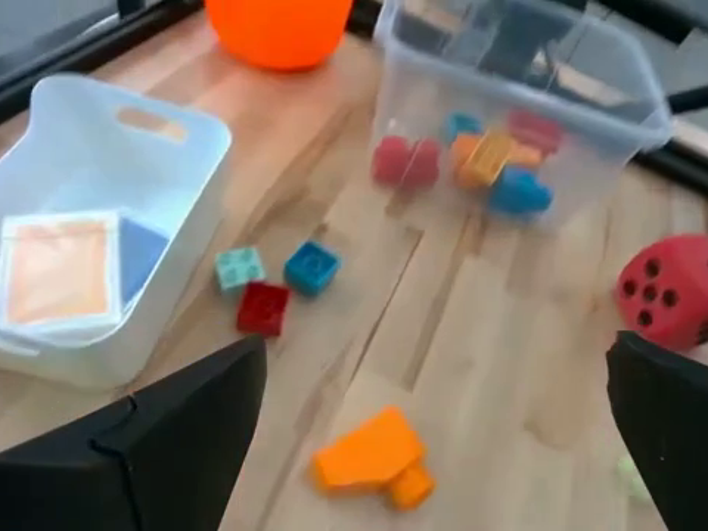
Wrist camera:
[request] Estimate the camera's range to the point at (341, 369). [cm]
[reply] 35.2
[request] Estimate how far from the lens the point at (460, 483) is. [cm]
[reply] 31.8
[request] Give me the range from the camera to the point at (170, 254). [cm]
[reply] 29.8
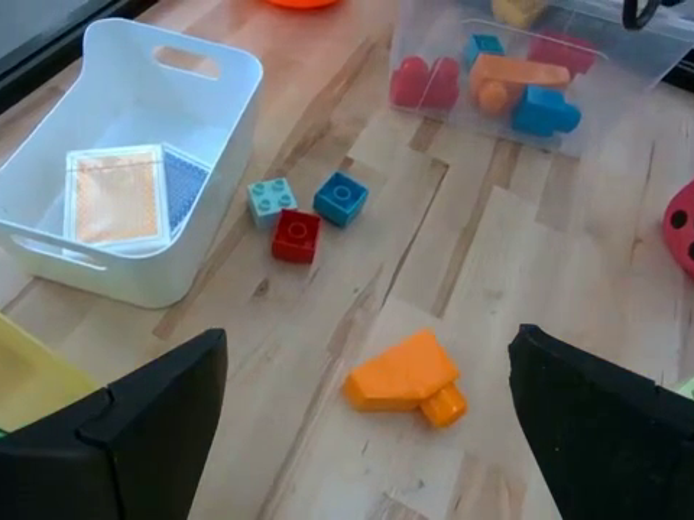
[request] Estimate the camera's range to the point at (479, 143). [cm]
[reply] 46.2
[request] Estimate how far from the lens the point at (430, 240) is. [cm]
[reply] 38.9
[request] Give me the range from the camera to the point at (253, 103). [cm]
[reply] 33.9
